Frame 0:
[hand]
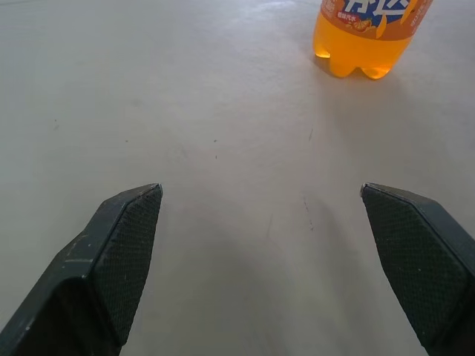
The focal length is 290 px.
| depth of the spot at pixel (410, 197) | 0.08 meters |
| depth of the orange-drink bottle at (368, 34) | 0.16 meters |
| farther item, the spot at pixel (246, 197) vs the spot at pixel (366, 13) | the spot at pixel (366, 13) |
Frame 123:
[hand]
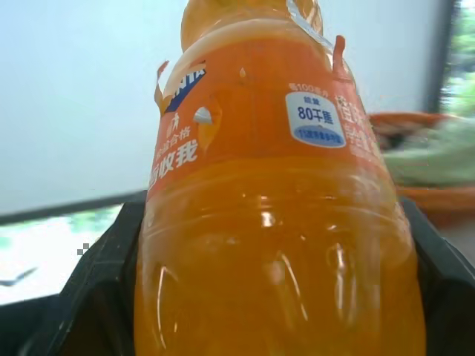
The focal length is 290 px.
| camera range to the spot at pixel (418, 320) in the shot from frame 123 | 0.06 meters |
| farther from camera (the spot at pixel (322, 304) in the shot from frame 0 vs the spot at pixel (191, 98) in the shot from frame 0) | the spot at pixel (191, 98) in the shot from frame 0 |
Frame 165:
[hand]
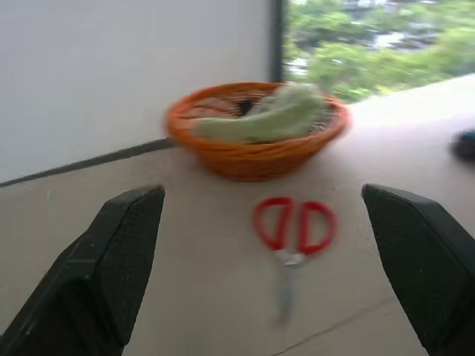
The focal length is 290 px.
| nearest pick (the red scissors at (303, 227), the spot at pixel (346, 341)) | the spot at pixel (346, 341) |
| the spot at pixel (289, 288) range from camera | 0.27 meters |
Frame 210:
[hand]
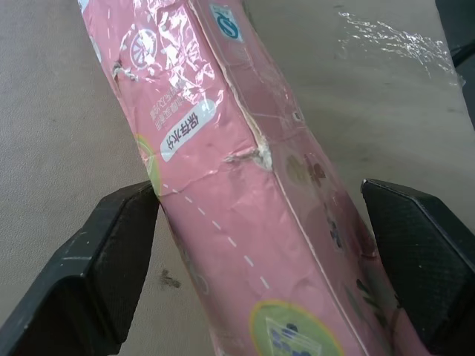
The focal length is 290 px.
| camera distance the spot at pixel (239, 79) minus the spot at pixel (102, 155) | -0.05 meters |
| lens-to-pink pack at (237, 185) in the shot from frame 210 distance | 0.07 meters |
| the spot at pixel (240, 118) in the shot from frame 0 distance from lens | 0.16 meters |
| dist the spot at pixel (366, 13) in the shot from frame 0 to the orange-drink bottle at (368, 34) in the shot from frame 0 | 0.01 meters |
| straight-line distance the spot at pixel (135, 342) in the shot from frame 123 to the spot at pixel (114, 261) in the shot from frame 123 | 0.02 meters |
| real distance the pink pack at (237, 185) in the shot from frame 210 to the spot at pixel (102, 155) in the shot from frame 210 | 0.08 meters |
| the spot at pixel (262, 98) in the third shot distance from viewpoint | 0.53 meters |
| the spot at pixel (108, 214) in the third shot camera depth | 0.07 meters |
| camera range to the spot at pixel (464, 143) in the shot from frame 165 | 0.46 meters |
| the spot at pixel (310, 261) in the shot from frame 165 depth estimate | 0.30 meters |
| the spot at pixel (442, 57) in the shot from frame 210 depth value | 0.22 meters |
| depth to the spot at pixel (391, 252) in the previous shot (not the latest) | 0.09 meters |
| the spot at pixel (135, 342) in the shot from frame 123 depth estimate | 0.06 meters |
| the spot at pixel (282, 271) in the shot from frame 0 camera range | 0.11 meters |
